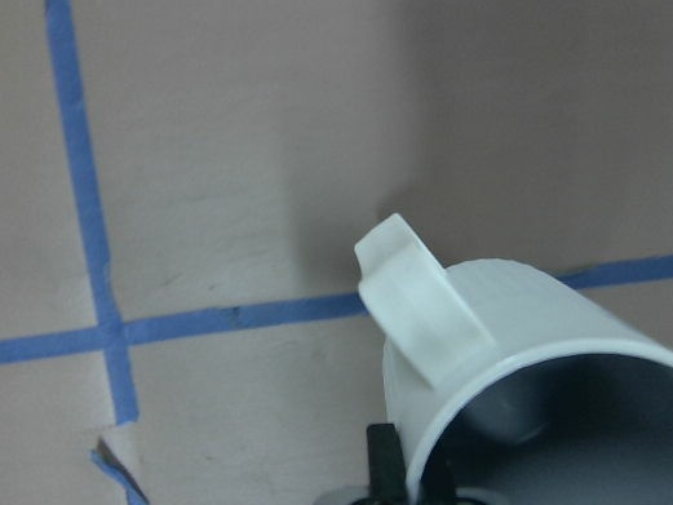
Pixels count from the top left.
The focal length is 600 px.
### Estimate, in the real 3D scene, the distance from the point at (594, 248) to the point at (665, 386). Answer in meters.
Looks like 0.083 m.

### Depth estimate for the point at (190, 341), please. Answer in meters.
It's about 0.246 m away.

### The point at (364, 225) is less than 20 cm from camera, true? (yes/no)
No

